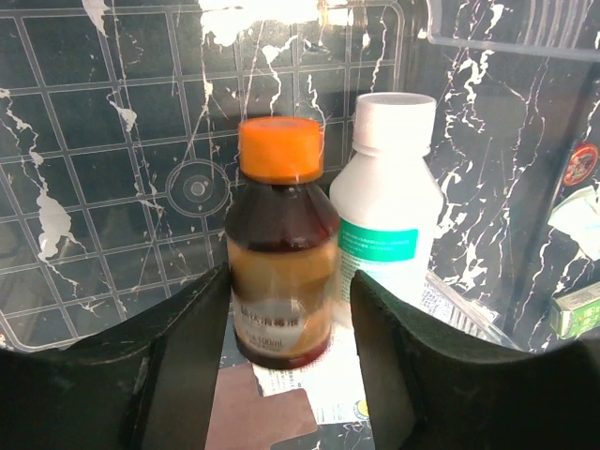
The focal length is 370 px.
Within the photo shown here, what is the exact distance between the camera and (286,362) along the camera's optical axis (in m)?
0.144

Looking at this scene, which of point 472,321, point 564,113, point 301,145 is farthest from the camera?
point 472,321

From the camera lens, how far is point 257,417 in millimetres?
240

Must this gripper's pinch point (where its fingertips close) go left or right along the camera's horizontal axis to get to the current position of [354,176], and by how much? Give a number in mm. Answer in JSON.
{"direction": "right", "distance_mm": 25}

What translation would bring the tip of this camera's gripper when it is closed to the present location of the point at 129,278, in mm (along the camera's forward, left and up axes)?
(15, 71, -4)

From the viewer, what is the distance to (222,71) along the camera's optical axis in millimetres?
135

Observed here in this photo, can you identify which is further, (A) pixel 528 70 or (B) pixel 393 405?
(A) pixel 528 70

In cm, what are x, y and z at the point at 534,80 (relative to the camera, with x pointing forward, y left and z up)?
(18.0, -12.0, 7.3)

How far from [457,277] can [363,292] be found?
0.142 metres

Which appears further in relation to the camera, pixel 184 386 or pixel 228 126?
pixel 228 126

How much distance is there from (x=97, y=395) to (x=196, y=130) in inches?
4.33

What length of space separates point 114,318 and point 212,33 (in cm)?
13.1

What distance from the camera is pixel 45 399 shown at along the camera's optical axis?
0.146 ft

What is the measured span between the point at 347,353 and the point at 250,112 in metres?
0.133

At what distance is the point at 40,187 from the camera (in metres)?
0.135

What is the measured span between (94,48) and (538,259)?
0.925 ft

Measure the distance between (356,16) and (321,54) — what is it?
0.019 meters

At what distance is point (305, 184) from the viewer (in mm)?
125

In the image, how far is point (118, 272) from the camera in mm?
160

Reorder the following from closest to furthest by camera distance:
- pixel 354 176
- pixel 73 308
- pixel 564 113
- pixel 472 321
pixel 354 176 → pixel 73 308 → pixel 564 113 → pixel 472 321

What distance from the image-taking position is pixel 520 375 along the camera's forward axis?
0.137 feet

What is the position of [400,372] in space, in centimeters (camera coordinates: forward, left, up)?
(7.7, -2.3, -3.1)

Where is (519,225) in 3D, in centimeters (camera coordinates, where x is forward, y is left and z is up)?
(22.9, -14.3, 0.1)

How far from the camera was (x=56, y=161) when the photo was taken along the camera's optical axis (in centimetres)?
13.2

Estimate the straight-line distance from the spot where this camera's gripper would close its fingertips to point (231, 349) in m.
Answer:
0.079

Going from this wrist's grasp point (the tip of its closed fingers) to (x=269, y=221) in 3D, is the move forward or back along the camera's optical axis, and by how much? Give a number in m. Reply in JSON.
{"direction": "back", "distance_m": 0.026}

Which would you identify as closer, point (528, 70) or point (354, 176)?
point (354, 176)
